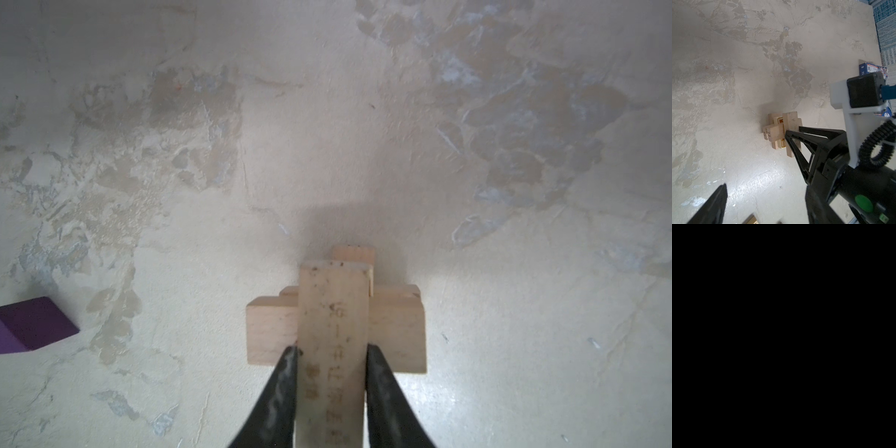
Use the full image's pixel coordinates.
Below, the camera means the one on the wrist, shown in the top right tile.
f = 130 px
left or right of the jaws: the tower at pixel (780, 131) right
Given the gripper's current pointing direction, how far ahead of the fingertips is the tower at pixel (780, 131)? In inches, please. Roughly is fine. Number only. 5
